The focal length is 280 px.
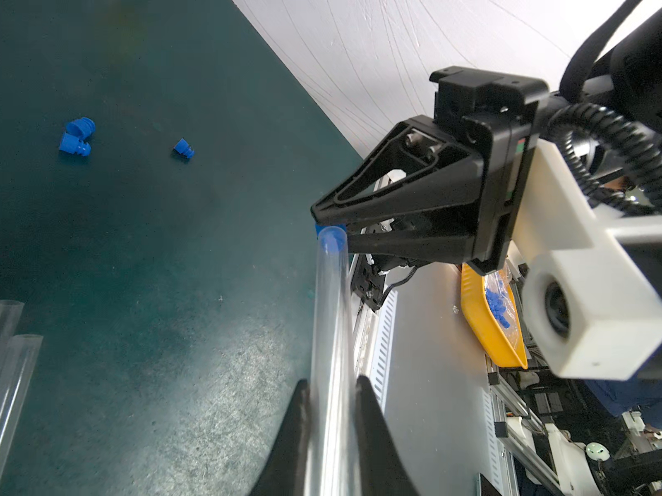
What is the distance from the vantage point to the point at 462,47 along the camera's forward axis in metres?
0.562

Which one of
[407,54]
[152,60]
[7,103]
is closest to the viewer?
[7,103]

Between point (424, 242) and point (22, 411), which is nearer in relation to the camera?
point (424, 242)

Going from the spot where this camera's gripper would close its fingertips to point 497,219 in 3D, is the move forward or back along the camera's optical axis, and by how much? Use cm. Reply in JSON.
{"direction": "forward", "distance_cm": 5.2}

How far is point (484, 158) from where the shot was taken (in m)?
0.134

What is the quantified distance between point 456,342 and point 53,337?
703 mm

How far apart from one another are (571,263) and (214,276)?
1.015 ft

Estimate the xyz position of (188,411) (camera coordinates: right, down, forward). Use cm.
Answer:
(-12.9, 13.8, 25.4)

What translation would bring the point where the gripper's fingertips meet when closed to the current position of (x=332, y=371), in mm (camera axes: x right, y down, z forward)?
(1, -2, 14)

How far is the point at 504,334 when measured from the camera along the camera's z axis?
0.701m

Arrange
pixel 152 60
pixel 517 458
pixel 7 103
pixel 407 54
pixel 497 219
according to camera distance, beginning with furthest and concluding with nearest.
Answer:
pixel 517 458 > pixel 407 54 > pixel 152 60 > pixel 7 103 > pixel 497 219

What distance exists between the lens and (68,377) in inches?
8.23

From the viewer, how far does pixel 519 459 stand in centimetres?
66.2

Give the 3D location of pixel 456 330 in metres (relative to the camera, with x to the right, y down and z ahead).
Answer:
(0.308, 0.188, 0.697)

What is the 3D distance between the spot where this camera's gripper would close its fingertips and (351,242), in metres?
0.079

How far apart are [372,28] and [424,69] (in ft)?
0.448

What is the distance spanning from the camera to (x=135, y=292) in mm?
258

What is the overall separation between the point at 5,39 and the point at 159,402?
0.354 meters

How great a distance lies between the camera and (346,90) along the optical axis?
66.3 centimetres

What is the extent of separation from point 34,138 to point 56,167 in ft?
0.097

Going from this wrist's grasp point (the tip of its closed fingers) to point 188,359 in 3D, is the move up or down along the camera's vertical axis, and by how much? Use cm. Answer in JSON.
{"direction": "down", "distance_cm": 5.3}

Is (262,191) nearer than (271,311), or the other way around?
(271,311)

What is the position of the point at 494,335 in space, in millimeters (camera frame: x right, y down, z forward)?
(411, 205, 712)

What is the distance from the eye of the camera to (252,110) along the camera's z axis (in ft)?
1.554

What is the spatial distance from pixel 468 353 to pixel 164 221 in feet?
2.315

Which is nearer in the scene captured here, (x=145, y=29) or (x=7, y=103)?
(x=7, y=103)

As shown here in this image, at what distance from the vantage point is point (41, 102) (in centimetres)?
26.0
